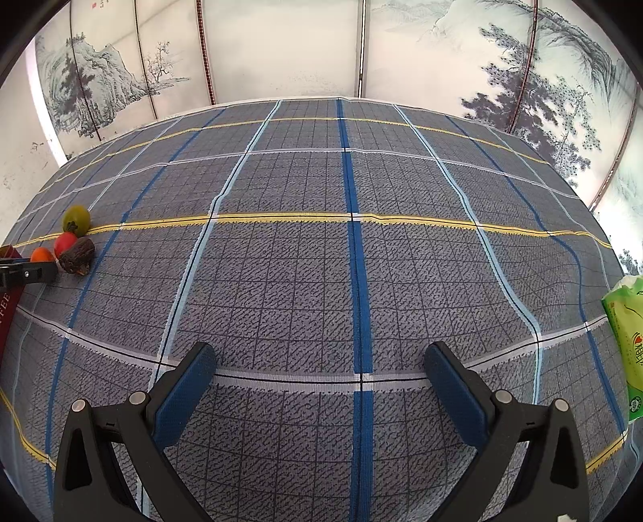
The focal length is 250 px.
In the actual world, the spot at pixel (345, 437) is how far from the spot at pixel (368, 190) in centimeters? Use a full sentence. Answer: The actual distance between the spot at pixel (345, 437) and the spot at pixel (368, 190) is close to 16.8 centimeters.
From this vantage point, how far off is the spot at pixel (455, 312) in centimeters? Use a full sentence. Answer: Measured from the camera, the spot at pixel (455, 312) is 12.2 centimeters away.
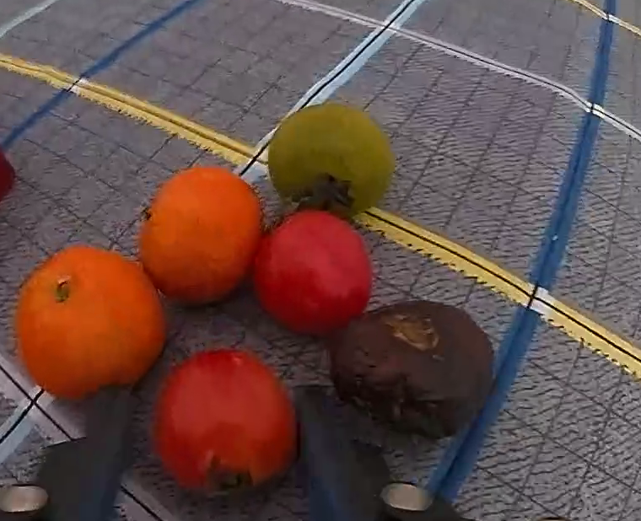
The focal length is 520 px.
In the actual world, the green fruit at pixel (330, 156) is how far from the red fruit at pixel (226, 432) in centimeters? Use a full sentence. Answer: The actual distance between the green fruit at pixel (330, 156) and the red fruit at pixel (226, 432) is close to 7.8 centimeters.
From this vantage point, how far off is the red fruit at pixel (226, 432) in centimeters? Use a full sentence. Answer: Measured from the camera, the red fruit at pixel (226, 432) is 9.9 centimeters away.
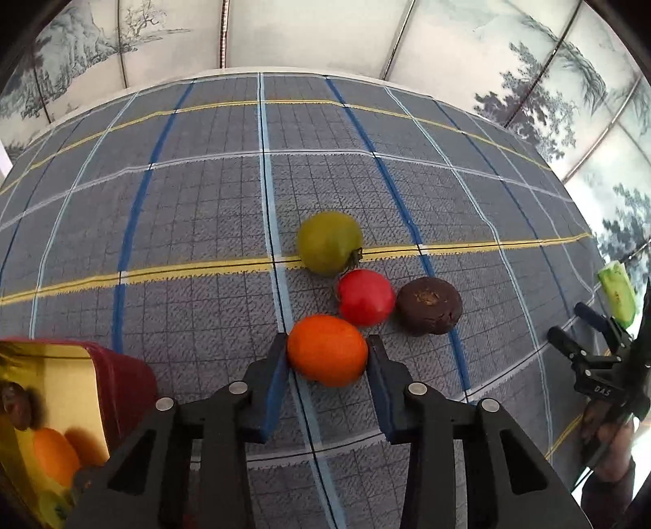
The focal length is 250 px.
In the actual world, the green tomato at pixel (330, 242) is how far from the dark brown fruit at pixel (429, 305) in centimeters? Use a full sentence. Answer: The actual distance between the green tomato at pixel (330, 242) and the dark brown fruit at pixel (429, 305) is close to 6.3 centimeters.
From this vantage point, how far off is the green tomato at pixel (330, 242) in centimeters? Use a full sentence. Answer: Measured from the camera, the green tomato at pixel (330, 242) is 12.6 centimeters away.
